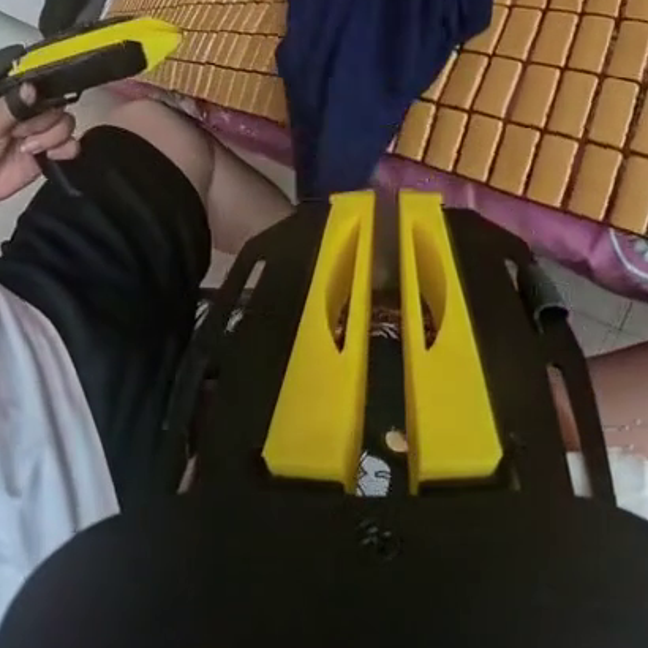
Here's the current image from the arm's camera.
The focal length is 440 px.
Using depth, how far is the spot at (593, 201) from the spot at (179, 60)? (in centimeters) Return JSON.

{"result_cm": 48.0}

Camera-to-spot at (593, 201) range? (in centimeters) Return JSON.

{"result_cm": 19.0}

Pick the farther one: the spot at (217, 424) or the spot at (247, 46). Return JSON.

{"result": "spot at (247, 46)"}

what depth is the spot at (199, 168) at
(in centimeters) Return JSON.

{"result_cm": 53.2}

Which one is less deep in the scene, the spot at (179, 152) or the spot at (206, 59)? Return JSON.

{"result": "spot at (206, 59)"}

